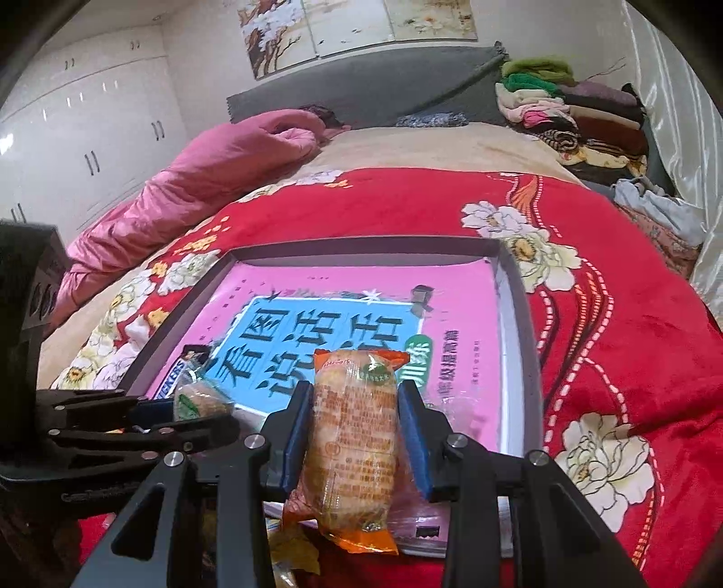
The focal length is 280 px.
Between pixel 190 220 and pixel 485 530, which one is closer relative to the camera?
pixel 485 530

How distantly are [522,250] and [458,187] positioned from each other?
0.725 ft

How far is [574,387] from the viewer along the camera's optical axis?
11.8cm

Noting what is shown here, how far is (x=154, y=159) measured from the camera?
5.680ft

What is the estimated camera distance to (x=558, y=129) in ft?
2.848

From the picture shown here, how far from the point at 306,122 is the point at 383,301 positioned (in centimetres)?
126.4

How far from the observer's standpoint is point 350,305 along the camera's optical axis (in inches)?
9.04

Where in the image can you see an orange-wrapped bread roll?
(352,434)

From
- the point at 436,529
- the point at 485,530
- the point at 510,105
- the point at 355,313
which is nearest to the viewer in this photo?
the point at 485,530

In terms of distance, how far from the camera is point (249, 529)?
0.044 metres

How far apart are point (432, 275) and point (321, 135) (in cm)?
137.3

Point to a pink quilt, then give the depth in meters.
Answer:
(203, 172), 0.584 meters

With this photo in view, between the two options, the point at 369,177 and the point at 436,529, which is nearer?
the point at 436,529

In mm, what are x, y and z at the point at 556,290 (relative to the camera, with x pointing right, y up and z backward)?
(165, 22, -188)

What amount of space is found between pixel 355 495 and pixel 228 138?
33.46 inches

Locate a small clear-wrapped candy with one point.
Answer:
(461, 405)

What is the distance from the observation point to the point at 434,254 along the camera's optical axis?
0.787 ft

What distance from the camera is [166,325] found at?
0.230 meters

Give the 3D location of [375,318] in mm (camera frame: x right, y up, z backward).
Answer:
(13, -2, -213)

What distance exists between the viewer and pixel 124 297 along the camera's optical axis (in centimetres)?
32.1
